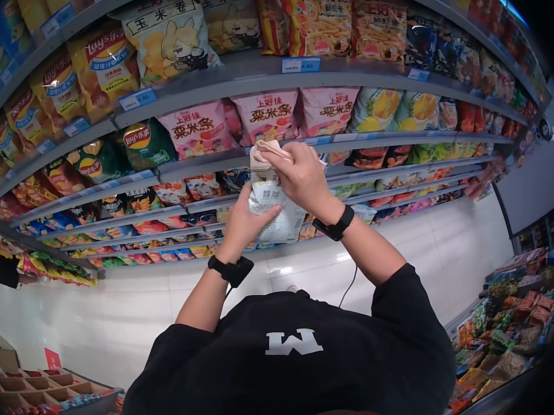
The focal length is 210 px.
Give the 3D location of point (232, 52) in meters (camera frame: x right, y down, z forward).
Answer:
(-0.095, -0.363, 0.390)

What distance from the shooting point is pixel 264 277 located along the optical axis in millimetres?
1590

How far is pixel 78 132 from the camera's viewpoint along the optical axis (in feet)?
1.00

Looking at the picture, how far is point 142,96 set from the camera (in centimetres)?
31.2

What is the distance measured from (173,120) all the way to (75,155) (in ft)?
1.04

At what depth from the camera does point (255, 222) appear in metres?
0.42

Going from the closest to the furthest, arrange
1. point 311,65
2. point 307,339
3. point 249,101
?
point 307,339 → point 311,65 → point 249,101

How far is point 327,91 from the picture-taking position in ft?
1.39

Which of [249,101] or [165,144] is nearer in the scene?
[249,101]

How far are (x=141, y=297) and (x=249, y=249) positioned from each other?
41.43 inches

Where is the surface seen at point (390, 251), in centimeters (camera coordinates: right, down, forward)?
(23.0, 8.6, 37.7)

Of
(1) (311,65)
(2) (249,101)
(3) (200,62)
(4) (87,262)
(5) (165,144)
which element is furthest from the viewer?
(4) (87,262)

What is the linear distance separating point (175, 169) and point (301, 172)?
0.40 m

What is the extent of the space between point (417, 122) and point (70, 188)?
114.2cm

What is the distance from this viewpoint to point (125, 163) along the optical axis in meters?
0.52

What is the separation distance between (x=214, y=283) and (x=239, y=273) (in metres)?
0.07

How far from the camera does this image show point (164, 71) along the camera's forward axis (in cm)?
28.1

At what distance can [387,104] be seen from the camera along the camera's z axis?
0.48 metres

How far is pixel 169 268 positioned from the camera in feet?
4.56

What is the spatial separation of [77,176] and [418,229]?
2.35 metres

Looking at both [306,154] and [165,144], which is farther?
[165,144]

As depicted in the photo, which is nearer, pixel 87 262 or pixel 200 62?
pixel 200 62

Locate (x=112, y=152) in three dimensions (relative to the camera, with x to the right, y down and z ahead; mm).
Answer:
(-476, -164, 468)
